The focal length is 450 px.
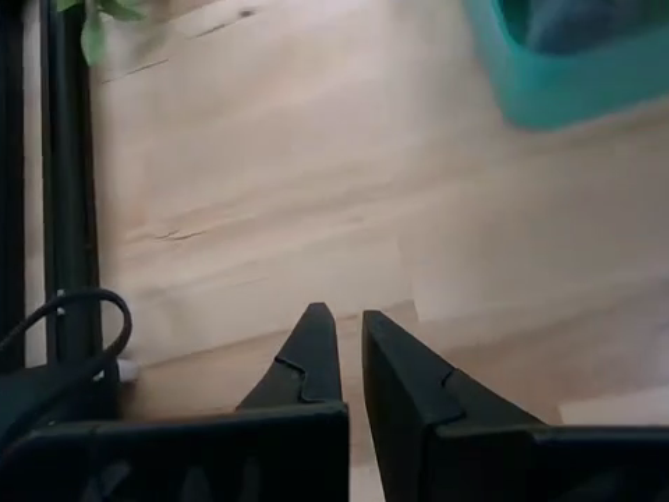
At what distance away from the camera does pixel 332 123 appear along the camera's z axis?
0.25 m

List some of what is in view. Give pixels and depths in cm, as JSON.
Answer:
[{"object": "loose hat", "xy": [583, 23], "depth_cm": 14.6}]

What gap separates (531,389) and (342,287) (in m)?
0.10

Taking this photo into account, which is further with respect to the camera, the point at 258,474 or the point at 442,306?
the point at 442,306

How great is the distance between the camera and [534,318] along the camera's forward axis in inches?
7.90

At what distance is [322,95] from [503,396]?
179mm

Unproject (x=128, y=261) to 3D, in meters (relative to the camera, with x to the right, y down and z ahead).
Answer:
(-0.120, 0.006, 0.260)

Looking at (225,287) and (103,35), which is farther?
(103,35)

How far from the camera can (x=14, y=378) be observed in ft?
0.77

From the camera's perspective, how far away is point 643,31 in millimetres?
147

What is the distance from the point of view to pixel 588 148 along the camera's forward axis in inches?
8.25

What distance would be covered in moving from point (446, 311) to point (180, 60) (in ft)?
0.73

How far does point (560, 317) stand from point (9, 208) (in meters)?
0.32

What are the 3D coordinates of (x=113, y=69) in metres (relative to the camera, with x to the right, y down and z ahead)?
(-0.146, -0.120, 0.295)

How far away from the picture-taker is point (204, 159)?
0.860 feet

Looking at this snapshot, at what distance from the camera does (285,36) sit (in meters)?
0.27

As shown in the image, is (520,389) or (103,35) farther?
(103,35)

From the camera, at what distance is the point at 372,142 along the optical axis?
237 millimetres
